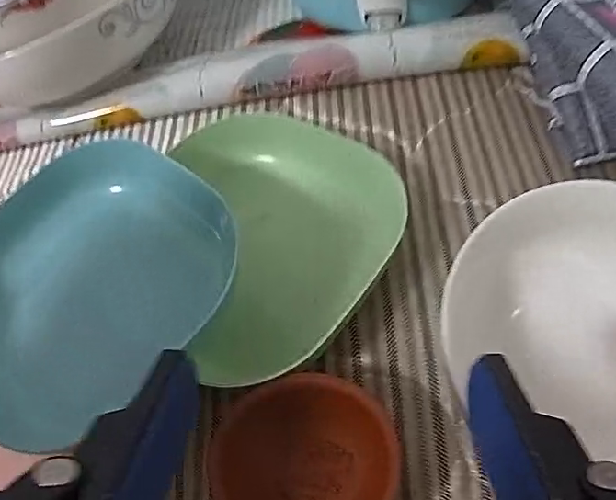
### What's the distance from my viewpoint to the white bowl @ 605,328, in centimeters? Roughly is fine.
It's about 21 centimeters away.

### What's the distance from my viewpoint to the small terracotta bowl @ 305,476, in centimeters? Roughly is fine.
It's about 21 centimeters away.

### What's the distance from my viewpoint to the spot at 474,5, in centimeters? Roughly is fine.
It's about 37 centimeters away.

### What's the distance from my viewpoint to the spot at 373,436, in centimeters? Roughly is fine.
It's about 20 centimeters away.

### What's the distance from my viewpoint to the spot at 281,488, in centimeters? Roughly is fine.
It's about 21 centimeters away.

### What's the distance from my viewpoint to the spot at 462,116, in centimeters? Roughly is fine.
It's about 32 centimeters away.

